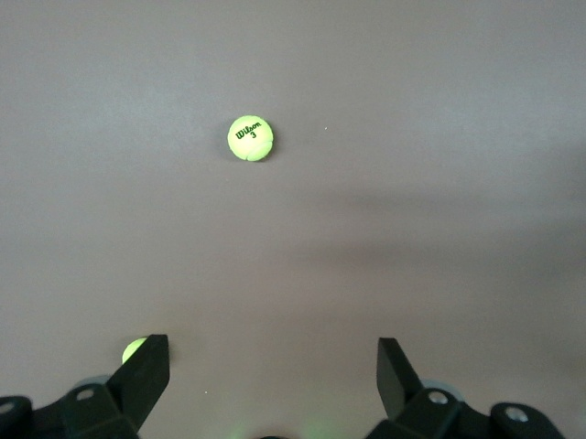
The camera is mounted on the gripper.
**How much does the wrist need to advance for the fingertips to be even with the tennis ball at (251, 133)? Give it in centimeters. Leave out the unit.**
36.9

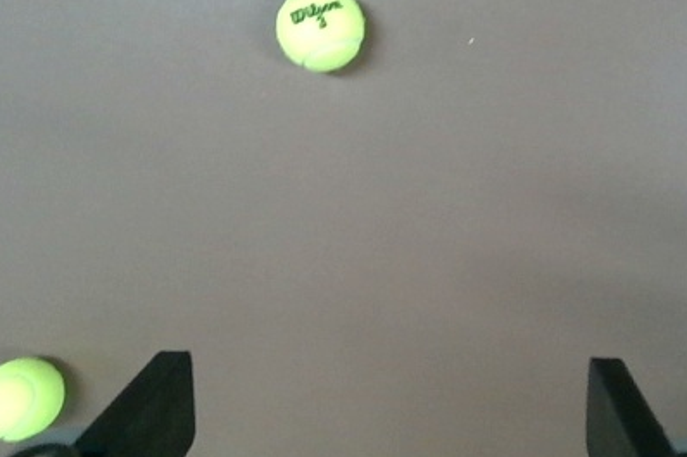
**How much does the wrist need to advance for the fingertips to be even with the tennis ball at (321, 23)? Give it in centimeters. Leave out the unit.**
35.4

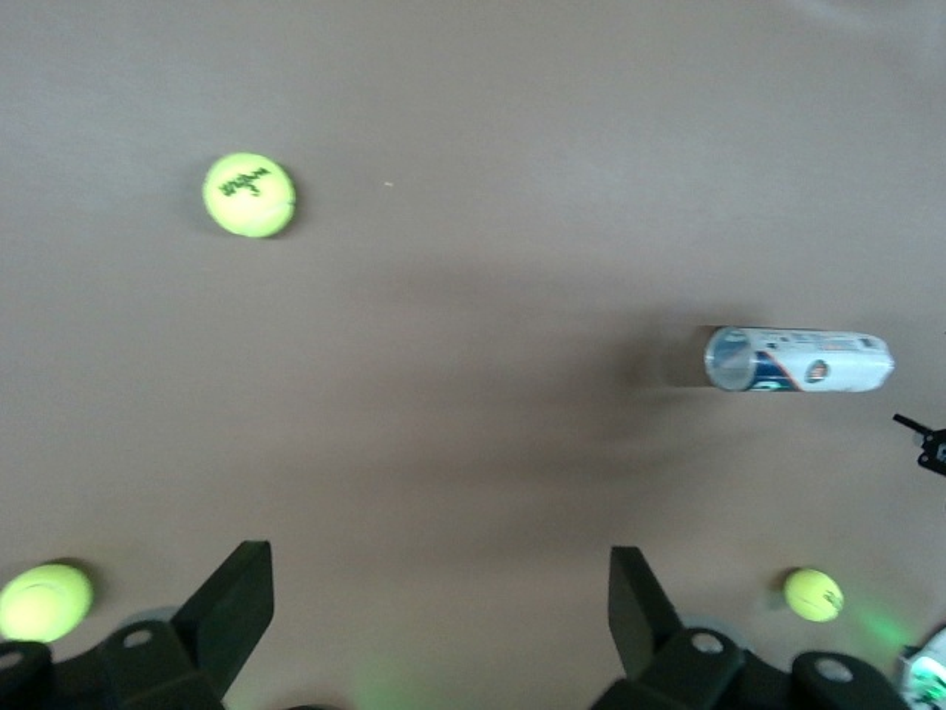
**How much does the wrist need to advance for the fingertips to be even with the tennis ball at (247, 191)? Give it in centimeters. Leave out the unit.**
30.5

